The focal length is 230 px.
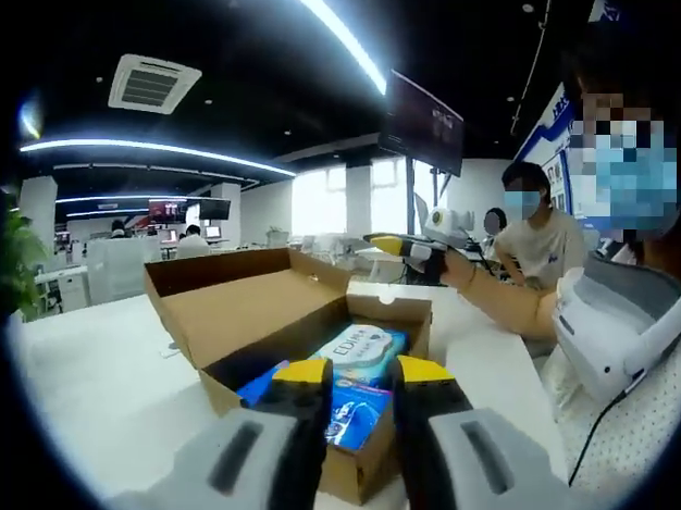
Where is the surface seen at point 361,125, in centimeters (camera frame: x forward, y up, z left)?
(338.1, 217.3, -32.1)

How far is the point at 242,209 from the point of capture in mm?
5992

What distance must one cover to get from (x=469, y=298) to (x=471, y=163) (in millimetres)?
4212

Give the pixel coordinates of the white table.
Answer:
[91, 364]

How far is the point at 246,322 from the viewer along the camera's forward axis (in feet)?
0.804

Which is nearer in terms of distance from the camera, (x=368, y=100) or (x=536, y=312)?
(x=536, y=312)

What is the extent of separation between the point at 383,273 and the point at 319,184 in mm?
3552

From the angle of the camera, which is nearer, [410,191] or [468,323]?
[468,323]

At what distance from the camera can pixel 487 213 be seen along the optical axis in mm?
2151

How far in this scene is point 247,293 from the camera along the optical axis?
1.050 feet

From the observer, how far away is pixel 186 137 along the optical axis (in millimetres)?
2624

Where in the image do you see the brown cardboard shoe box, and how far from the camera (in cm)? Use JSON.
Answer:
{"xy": [249, 305], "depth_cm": 28.7}

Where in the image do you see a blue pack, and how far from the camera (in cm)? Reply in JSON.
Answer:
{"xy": [358, 413], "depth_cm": 14.7}

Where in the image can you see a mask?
(523,204)

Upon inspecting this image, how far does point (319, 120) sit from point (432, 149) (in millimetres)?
2872

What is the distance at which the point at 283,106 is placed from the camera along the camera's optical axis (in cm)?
254.4

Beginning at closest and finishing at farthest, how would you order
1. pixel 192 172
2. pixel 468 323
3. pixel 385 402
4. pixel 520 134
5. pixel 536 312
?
pixel 385 402 < pixel 536 312 < pixel 468 323 < pixel 520 134 < pixel 192 172

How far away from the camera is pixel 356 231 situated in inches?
185.98

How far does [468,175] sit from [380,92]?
227.9cm

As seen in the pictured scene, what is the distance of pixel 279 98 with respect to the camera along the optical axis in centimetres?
233.7

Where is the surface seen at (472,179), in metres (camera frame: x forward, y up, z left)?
(3.529, 1.403, -2.404)
